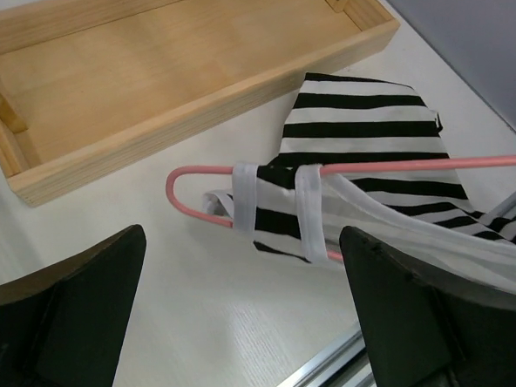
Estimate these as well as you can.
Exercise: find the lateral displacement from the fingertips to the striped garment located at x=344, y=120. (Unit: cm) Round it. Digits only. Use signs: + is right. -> 13
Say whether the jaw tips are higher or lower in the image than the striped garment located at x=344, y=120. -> lower
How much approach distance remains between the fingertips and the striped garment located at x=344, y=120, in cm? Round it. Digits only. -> 30
